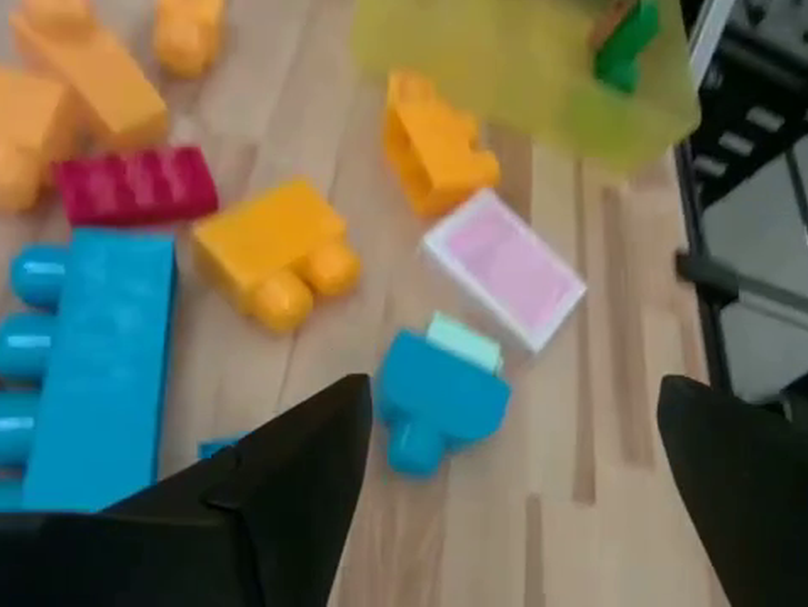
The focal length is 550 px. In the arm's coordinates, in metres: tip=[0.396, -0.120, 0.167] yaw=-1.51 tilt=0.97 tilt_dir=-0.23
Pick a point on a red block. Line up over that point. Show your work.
Red block: pixel (151, 186)
Going straight down, the gripper lands at: (348, 539)
Offset right in the picture ≈ -0.118 m
Offset up in the picture ≈ 0.144 m
Picture right, in the arm's axes = (cos(yaw), sin(yaw)) = (cos(-1.51), sin(-1.51)) = (0.061, -0.998)
Picture up, in the arm's axes = (-sin(yaw), cos(yaw)) = (0.998, 0.061)
Move = offset right × picture right + offset up × picture up = -0.118 × (0.061, -0.998) + 0.144 × (0.998, 0.061) = (0.137, 0.127) m
New position = tip + move = (0.396, -0.120) + (0.137, 0.127) = (0.533, 0.007) m
Distance to move = √(0.137² + 0.127²) = 0.187 m
Lined up to begin with (within 0.02 m)? 0.187 ≥ 0.02, so no
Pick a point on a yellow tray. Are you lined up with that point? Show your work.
Yellow tray: pixel (511, 71)
Going straight down, the gripper lands at: (348, 539)
Offset right in the picture ≈ 0.059 m
Offset up in the picture ≈ 0.279 m
Picture right, in the arm's axes = (cos(yaw), sin(yaw)) = (cos(-1.51), sin(-1.51)) = (0.061, -0.998)
Picture up, in the arm's axes = (-sin(yaw), cos(yaw)) = (0.998, 0.061)
Move = offset right × picture right + offset up × picture up = 0.059 × (0.061, -0.998) + 0.279 × (0.998, 0.061) = (0.282, -0.042) m
New position = tip + move = (0.396, -0.120) + (0.282, -0.042) = (0.678, -0.162) m
Distance to move = √(0.282² + (-0.042)²) = 0.285 m
Lined up (within 0.02 m)? 0.285 ≥ 0.02, so no
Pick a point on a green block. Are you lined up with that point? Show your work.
Green block: pixel (452, 335)
Going straight down, the gripper lands at: (348, 539)
Offset right in the picture ≈ 0.034 m
Offset up in the picture ≈ 0.093 m
Picture right, in the arm's axes = (cos(yaw), sin(yaw)) = (cos(-1.51), sin(-1.51)) = (0.061, -0.998)
Picture up, in the arm's axes = (-sin(yaw), cos(yaw)) = (0.998, 0.061)
Move = offset right × picture right + offset up × picture up = 0.034 × (0.061, -0.998) + 0.093 × (0.998, 0.061) = (0.095, -0.028) m
New position = tip + move = (0.396, -0.120) + (0.095, -0.028) = (0.491, -0.148) m
Distance to move = √(0.095² + (-0.028)²) = 0.099 m
Lined up (within 0.02 m)? 0.099 ≥ 0.02, so no
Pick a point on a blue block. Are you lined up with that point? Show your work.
Blue block: pixel (443, 398)
Going straight down, the gripper lands at: (348, 539)
Offset right in the picture ≈ 0.031 m
Offset up in the picture ≈ 0.059 m
Picture right, in the arm's axes = (cos(yaw), sin(yaw)) = (cos(-1.51), sin(-1.51)) = (0.061, -0.998)
Picture up, in the arm's axes = (-sin(yaw), cos(yaw)) = (0.998, 0.061)
Move = offset right × picture right + offset up × picture up = 0.031 × (0.061, -0.998) + 0.059 × (0.998, 0.061) = (0.061, -0.027) m
New position = tip + move = (0.396, -0.120) + (0.061, -0.027) = (0.457, -0.147) m
Distance to move = √(0.061² + (-0.027)²) = 0.067 m
Lined up (within 0.02 m)? 0.067 ≥ 0.02, so no
